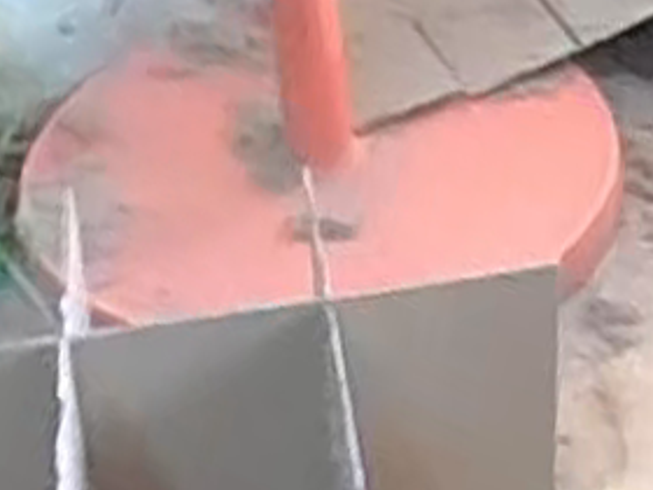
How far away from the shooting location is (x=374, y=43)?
982 mm

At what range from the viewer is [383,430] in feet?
2.225

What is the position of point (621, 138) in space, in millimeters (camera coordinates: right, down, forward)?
(163, -58, 894)

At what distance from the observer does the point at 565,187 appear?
0.860 meters

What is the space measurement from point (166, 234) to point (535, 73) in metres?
0.234

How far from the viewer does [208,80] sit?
986 mm

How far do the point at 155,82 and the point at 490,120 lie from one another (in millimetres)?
210

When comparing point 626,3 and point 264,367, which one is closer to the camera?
point 264,367

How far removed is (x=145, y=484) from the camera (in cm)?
66.8

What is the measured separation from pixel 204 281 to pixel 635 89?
28.6cm

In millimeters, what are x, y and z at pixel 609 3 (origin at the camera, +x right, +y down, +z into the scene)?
(171, -146, 977)

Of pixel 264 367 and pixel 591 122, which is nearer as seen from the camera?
pixel 264 367

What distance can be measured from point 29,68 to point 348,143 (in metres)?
0.239

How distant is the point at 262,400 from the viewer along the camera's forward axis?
65.2 cm

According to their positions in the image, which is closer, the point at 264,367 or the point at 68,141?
the point at 264,367

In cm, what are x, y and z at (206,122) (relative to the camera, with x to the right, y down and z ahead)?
(-6.9, -7.0, 94.6)

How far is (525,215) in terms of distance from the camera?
2.804 feet

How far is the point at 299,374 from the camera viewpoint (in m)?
0.647

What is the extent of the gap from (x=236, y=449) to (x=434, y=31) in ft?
1.267

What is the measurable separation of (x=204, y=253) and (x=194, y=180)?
5.9cm

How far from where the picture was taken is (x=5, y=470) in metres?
0.660
